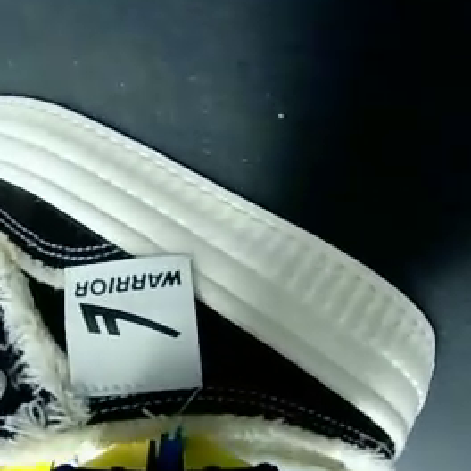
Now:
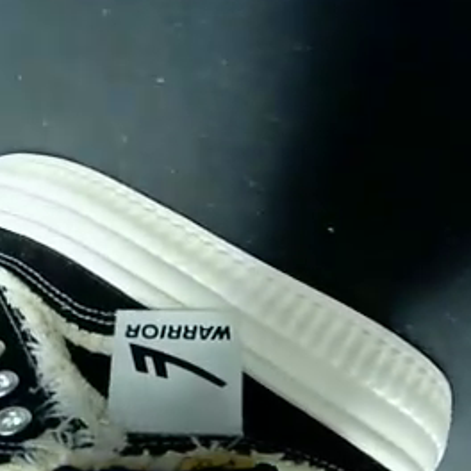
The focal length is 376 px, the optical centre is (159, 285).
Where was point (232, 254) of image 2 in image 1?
[200, 185]
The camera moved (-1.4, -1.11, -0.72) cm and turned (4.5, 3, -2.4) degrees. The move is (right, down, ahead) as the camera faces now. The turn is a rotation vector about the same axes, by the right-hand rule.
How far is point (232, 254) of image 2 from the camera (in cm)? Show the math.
In image 1: (200, 185)
Lens distortion: small
Corrected for the turn = (200, 185) rotated by (-4.5, -3, 2.4) degrees = (183, 218)
Parallax in x = 183 - 232 = -49 px
Pixels from centre = 183 - 159 = 24 px
Depth = (focal length · move right - pixels from centre · move ahead) / parallax = (376 · (-1.4) - 24 · (-0.72)) / (-49) = (-526.4 - (-17.28)) / (-49) = -509.12 / (-49) = 10.4 cm
